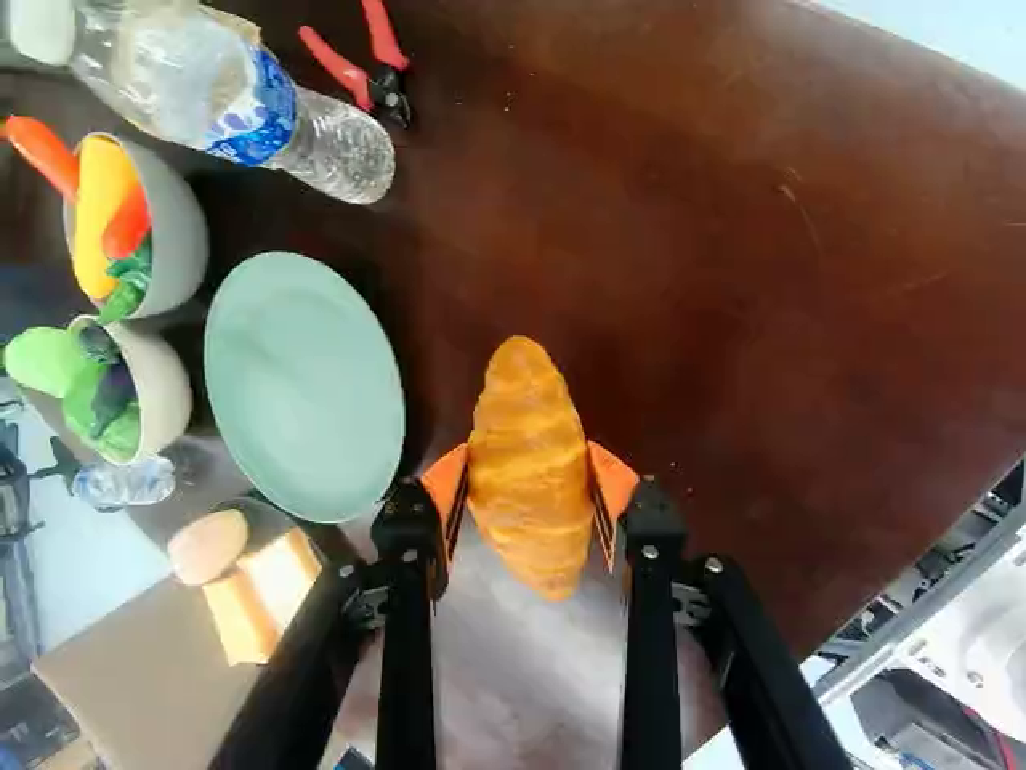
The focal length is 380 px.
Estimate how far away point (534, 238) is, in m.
0.26
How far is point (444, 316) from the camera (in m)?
0.30
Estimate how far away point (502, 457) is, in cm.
16.8
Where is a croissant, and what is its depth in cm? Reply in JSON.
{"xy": [526, 466], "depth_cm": 16.7}
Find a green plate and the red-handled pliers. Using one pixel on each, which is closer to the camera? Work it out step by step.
Green plate: at (303, 387), depth ≈ 36.2 cm
Red-handled pliers: at (388, 93), depth ≈ 26.9 cm
Comparison: 26.9 < 36.2
Answer: red-handled pliers
